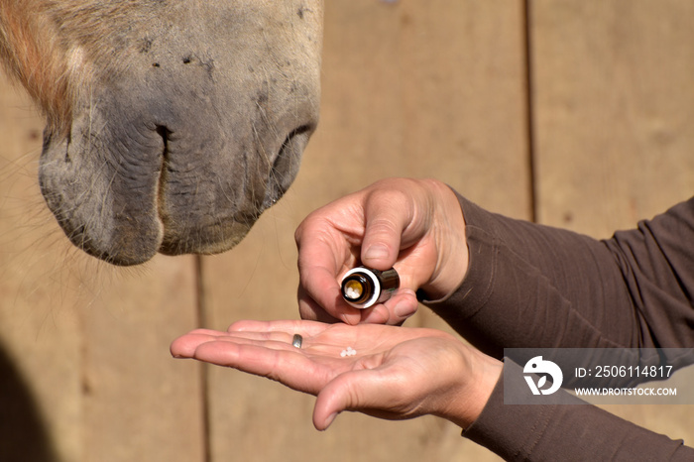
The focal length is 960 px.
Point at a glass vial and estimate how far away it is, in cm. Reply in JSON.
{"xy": [369, 286], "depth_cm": 51.6}
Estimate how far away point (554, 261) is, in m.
0.639
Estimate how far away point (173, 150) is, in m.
0.503
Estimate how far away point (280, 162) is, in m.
0.532
